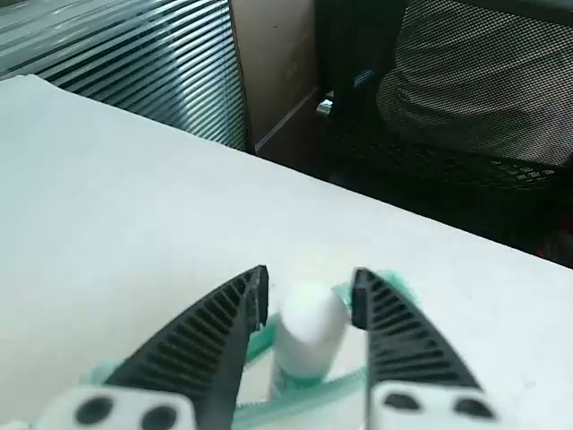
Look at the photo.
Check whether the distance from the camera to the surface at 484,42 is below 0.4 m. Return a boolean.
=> false
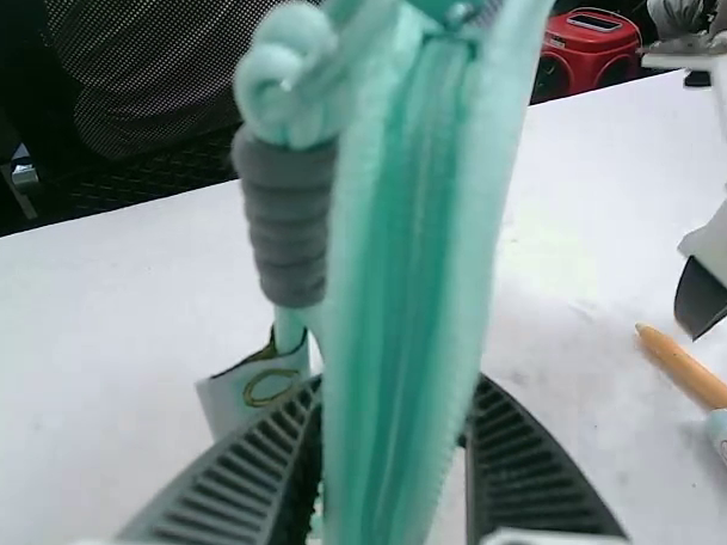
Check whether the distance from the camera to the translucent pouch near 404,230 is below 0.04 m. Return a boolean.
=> false
